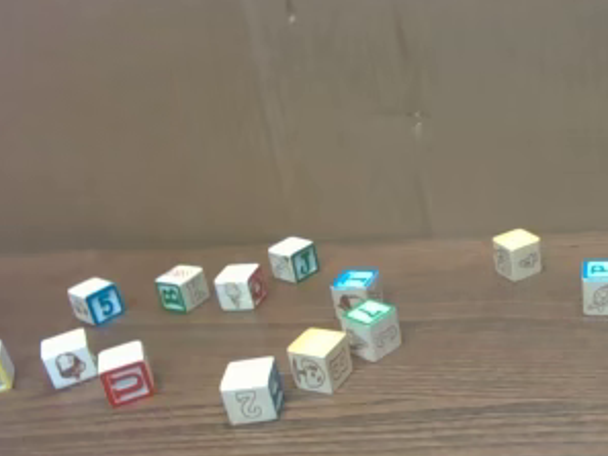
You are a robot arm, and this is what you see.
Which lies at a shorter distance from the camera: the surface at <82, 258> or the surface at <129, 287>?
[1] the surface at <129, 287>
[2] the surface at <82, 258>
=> [1] the surface at <129, 287>
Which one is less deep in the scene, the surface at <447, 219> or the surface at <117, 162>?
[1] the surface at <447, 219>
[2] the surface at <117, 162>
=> [1] the surface at <447, 219>
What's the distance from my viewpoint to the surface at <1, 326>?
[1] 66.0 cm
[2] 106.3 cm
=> [1] 66.0 cm
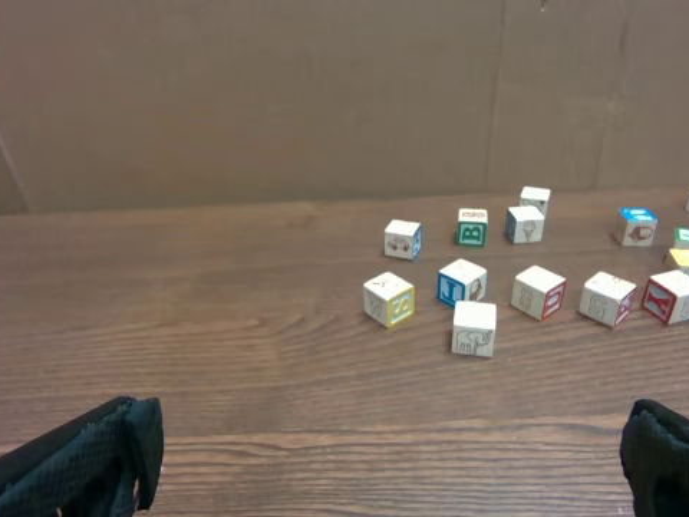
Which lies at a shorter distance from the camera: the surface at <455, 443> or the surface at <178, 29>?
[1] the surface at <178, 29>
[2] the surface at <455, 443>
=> [2] the surface at <455, 443>
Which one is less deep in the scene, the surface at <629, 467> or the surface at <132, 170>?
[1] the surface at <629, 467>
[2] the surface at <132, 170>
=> [1] the surface at <629, 467>
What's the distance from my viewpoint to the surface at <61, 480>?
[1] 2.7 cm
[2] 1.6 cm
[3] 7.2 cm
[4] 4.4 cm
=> [3] 7.2 cm
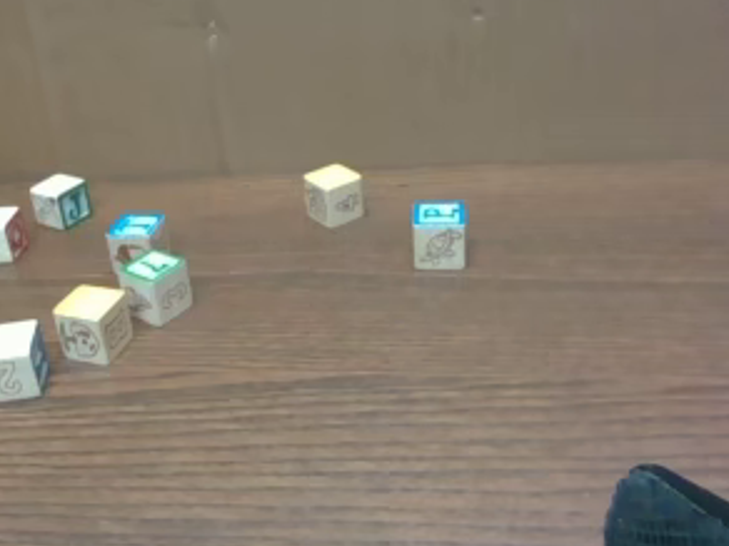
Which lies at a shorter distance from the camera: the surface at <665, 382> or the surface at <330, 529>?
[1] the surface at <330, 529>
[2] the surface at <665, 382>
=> [1] the surface at <330, 529>
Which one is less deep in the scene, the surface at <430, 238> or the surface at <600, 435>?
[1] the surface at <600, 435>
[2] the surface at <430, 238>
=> [1] the surface at <600, 435>
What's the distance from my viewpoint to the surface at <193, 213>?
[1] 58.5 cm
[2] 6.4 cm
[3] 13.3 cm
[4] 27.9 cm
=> [1] 58.5 cm
